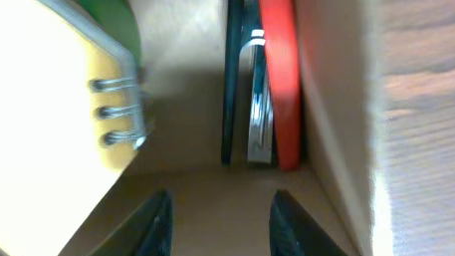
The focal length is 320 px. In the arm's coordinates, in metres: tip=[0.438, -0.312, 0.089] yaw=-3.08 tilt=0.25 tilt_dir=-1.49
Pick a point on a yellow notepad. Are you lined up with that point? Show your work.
Yellow notepad: pixel (12, 40)
Spot straight below the gripper: (218, 116)
Error right in the image ≈ -0.056 m
Error up in the image ≈ 0.048 m
Image right, in the arm's axes = (cos(yaw), sin(yaw)) = (cos(-3.08), sin(-3.08)) = (-0.998, -0.062)
Image up, in the arm's axes = (-sin(yaw), cos(yaw)) = (0.062, -0.998)
Move = error right × image right + error up × image up = -0.056 × (-0.998, -0.062) + 0.048 × (0.062, -0.998) = (0.059, -0.044) m
Target = tip + move = (0.438, -0.312) + (0.059, -0.044) = (0.497, -0.356) m
Length of the move = √(0.059² + (-0.044)²) = 0.074 m
Lined up (within 0.02 m)? 0.074 ≥ 0.02, so no
